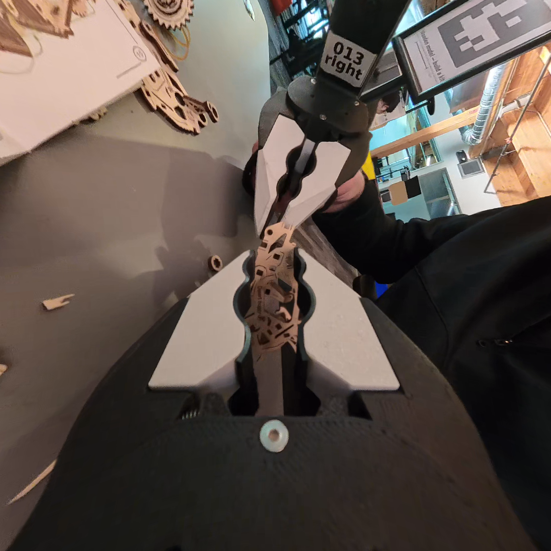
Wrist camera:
<question>Tell me the distance from the camera to the gear at [170, 12].
(A) 10.9 cm
(B) 16.3 cm
(C) 4.9 cm
(D) 7.3 cm</question>
<answer>(B)</answer>
<question>How much more distant than the laser-cut wooden model assembly at [274, 298] is pixel [536, 129]?
(A) 3150.3 cm
(B) 1528.5 cm
(C) 741.6 cm
(D) 359.8 cm</question>
<answer>(D)</answer>
<question>From this vantage point, how far off is pixel [434, 299]?
(A) 14.4 cm
(B) 27.7 cm
(C) 3.9 cm
(D) 7.5 cm</question>
<answer>(B)</answer>
<question>camera to pixel [10, 379] distance pls
(A) 17.9 cm
(B) 11.8 cm
(C) 7.8 cm
(D) 27.2 cm</question>
<answer>(C)</answer>
<question>Where along the depth axis is pixel [458, 193], counting from the camera?
(A) 1081.8 cm
(B) 490.0 cm
(C) 728.1 cm
(D) 1607.5 cm</question>
<answer>(B)</answer>
<question>In terms of distance from the camera, does pixel [190, 265] exceed pixel [222, 186]?
(A) Yes
(B) No</question>
<answer>(B)</answer>
